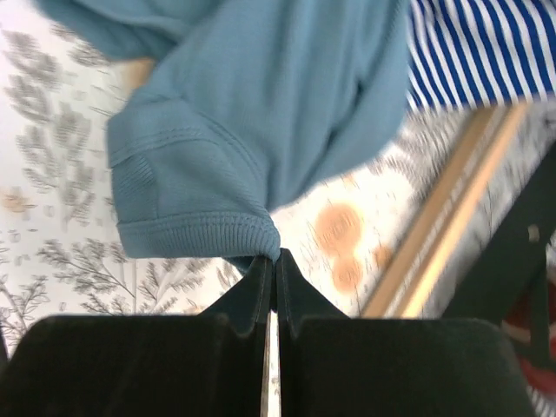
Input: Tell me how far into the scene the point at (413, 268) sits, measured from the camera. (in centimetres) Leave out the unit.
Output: 28
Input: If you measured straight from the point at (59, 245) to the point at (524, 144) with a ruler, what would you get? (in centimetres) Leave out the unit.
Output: 42
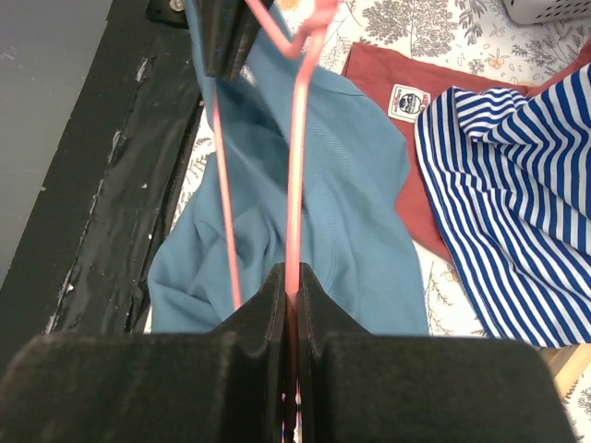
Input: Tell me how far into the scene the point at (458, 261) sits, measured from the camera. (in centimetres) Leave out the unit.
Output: 32
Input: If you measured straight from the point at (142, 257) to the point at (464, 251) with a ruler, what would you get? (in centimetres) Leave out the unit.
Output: 29
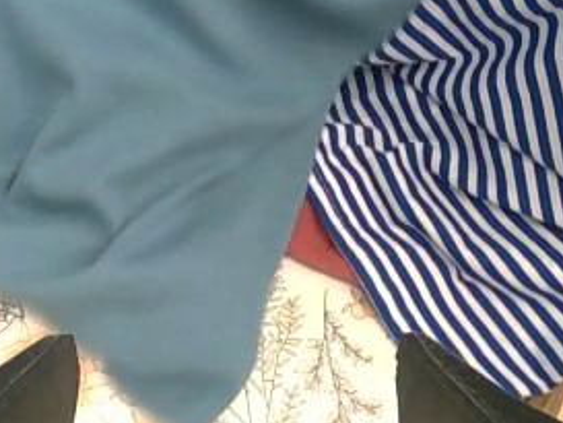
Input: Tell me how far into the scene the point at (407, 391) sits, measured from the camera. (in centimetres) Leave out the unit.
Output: 14
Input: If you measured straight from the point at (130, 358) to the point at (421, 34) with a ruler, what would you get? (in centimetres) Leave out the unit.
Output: 20
